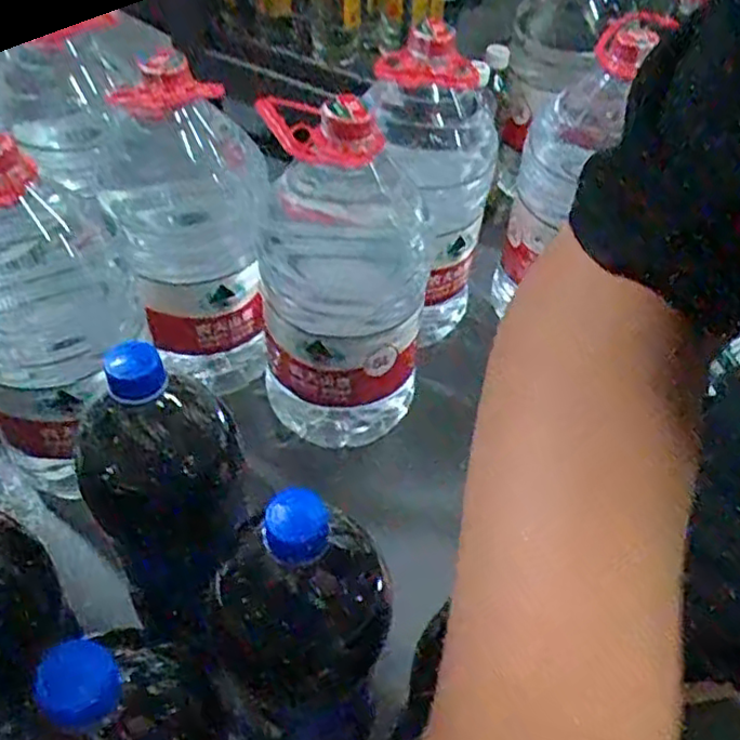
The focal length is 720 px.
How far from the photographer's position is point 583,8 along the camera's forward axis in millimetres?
859

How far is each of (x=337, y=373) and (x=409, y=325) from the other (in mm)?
79

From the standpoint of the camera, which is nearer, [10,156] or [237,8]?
[10,156]

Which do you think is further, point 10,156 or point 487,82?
point 487,82

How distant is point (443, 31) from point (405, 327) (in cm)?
26.1

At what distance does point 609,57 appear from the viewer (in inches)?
26.10

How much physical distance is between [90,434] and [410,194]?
36.8cm

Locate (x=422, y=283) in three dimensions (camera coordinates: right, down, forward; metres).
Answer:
(0.047, -0.077, 0.649)

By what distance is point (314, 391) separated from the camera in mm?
683

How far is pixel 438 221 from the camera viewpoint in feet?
2.303

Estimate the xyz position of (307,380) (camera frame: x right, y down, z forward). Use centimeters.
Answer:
(-5.8, 1.0, 67.2)

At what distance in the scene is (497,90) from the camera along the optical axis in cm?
90.5

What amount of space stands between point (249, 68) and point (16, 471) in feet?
1.867

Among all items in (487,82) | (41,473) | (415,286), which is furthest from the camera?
(487,82)

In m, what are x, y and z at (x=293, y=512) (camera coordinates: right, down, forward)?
(-0.036, 0.068, 0.346)

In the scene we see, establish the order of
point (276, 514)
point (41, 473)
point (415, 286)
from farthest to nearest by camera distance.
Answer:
point (41, 473) → point (415, 286) → point (276, 514)

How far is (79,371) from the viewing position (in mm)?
818

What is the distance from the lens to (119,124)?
57.4 centimetres

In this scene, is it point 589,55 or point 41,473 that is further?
point 589,55

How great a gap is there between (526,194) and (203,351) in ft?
1.260

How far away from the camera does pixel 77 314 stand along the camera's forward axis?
29.18 inches

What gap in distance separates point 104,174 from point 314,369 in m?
0.317

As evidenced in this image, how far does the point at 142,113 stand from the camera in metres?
0.565
